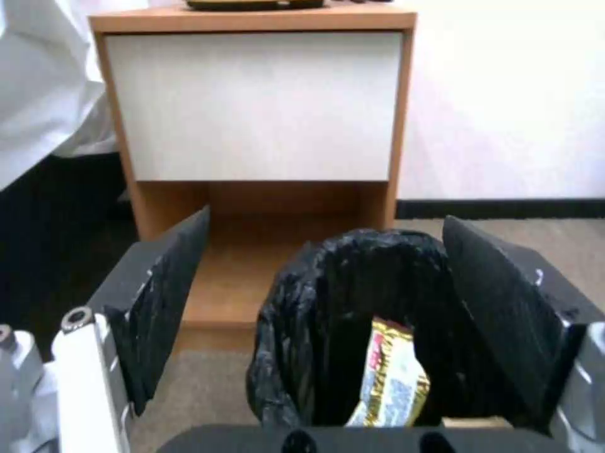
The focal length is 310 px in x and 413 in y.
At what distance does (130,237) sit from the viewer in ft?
2.795

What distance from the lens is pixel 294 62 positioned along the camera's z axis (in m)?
0.360

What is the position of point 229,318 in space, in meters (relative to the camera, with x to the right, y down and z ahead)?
(-0.129, 0.124, 0.553)

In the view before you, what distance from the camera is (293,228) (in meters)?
0.746

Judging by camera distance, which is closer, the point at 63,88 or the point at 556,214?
the point at 63,88

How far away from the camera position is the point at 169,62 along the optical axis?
1.189 feet

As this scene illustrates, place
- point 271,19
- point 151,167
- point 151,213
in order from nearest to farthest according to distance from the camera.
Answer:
point 271,19, point 151,167, point 151,213

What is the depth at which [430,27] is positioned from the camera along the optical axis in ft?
2.329

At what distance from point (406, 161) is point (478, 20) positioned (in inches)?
11.32

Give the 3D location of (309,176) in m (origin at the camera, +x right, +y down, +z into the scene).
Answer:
(0.011, -0.051, 0.423)

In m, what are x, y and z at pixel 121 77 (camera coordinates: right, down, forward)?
(-0.218, -0.136, 0.371)

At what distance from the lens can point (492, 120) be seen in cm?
79.0

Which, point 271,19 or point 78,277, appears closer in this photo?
point 271,19

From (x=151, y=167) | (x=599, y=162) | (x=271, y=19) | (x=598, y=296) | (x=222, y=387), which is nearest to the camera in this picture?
(x=271, y=19)

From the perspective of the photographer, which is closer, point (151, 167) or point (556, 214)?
point (151, 167)

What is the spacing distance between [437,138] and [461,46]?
172mm

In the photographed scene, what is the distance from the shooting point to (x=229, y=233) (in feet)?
2.416

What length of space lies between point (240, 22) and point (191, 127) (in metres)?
0.117

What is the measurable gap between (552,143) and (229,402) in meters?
0.928

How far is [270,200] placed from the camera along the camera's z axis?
793 millimetres

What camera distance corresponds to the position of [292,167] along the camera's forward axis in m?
0.417

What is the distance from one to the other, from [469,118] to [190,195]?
2.302 feet

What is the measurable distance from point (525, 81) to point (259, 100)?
728 millimetres
